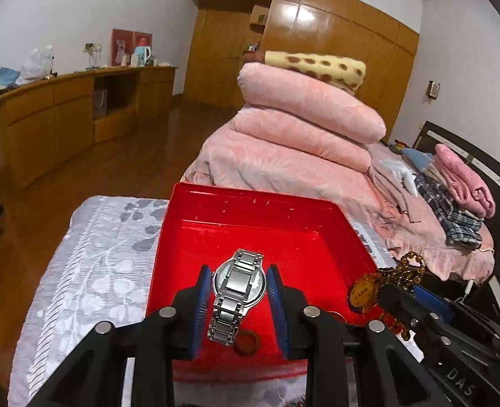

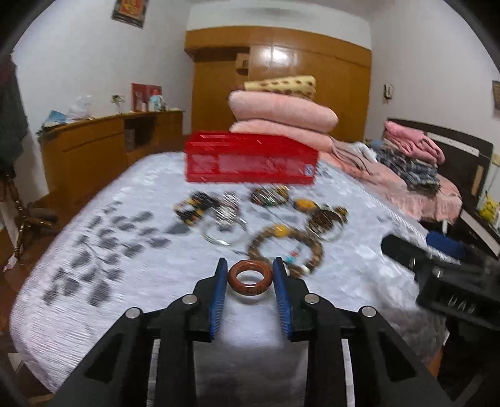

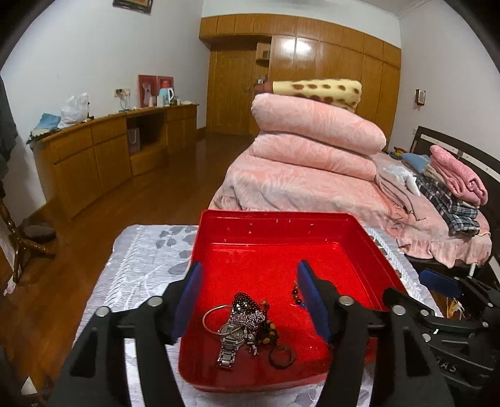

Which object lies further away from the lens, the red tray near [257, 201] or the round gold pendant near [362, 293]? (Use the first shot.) The red tray is further.
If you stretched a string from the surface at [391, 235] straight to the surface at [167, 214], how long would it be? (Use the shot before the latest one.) ~231 millimetres
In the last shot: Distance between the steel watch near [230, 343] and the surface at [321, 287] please Approximately 138 millimetres.
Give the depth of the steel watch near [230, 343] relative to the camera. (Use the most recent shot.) 166 millimetres.
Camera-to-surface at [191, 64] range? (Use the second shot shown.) Looks like 3029 millimetres.
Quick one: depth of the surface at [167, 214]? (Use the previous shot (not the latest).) That's 219 millimetres.
